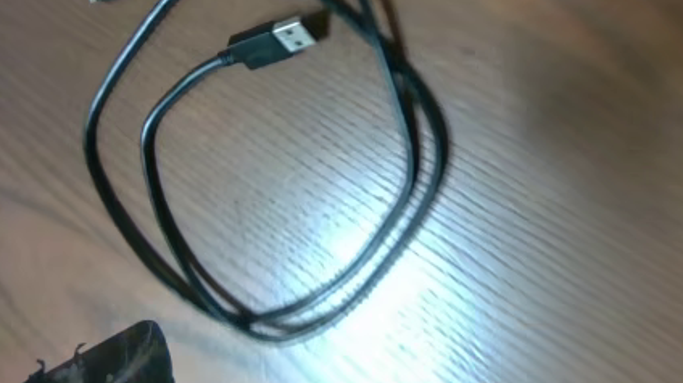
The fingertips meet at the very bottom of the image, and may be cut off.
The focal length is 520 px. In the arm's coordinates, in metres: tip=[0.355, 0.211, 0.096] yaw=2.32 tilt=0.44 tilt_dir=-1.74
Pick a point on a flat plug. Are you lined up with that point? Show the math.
Flat plug: at (277, 41)
Going straight down, the gripper lands at: (497, 249)
Offset right in the image ≈ -0.083 m
Offset up in the image ≈ 0.078 m
Image right, in the arm's axes = (cos(yaw), sin(yaw)) = (cos(2.32), sin(2.32)) = (-0.681, 0.732)
Image up, in the arm's axes = (-sin(yaw), cos(yaw)) = (-0.732, -0.681)
Move = offset right × image right + offset up × image up = -0.083 × (-0.681, 0.732) + 0.078 × (-0.732, -0.681) = (-0.001, -0.114) m
Goal = tip + move = (0.355, 0.211) + (-0.001, -0.114) = (0.354, 0.097) m
Distance to move = √((-0.001)² + (-0.114)²) = 0.114 m
Lined up (within 0.02 m)? 0.114 ≥ 0.02, so no
